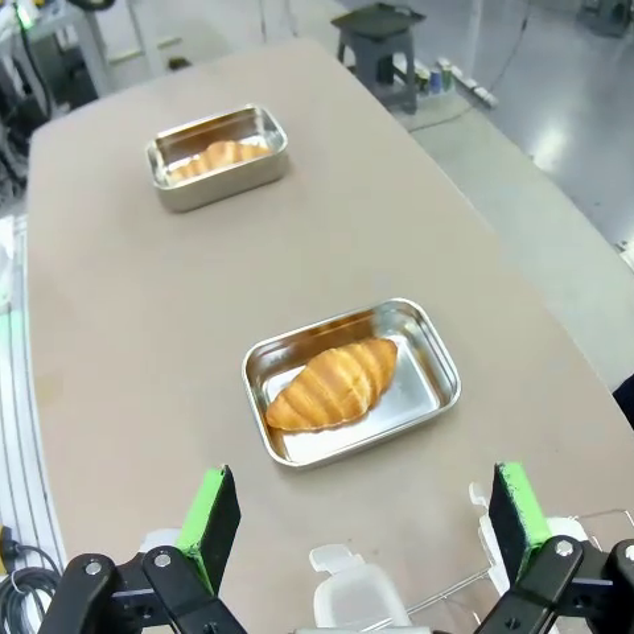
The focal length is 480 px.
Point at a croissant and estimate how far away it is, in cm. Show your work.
Pixel: (344, 382)
Opposite edges: (268, 409), (394, 367)
Size in pixels = √((394 - 268)² + (409 - 367)²) = 133 px
Actual size ≈ 12.9 cm
Depth = focal length × actual size / size in pixels = 480 × 12.9 / 133 = 46.6 cm
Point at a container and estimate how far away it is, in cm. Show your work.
Pixel: (425, 386)
Opposite edges: (253, 415), (446, 351)
Size in pixels = √((446 - 253)² + (415 - 351)²) = 203 px
Actual size ≈ 19.3 cm
Depth = focal length × actual size / size in pixels = 480 × 19.3 / 203 = 45.6 cm
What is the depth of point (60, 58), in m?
2.030
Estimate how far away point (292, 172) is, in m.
0.646
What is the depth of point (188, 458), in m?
0.449
